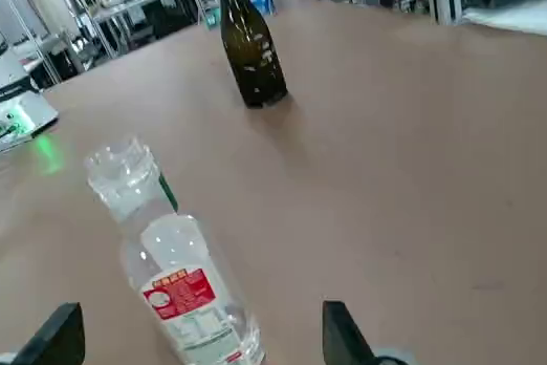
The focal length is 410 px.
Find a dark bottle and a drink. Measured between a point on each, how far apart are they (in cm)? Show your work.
Dark bottle: at (246, 38), depth ≈ 69.2 cm
Drink: at (172, 264), depth ≈ 24.1 cm
Gap across the image ≈ 27.9 cm
Depth gap = 69.2 - 24.1 = 45.1 cm
Straight-line distance = sqrt(gap across the image^2 + depth gap^2) = sqrt(27.9^2 + 45.1^2) = 53.0 cm
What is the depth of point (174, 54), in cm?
144.5
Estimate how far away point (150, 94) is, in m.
1.09
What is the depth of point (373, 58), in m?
0.76
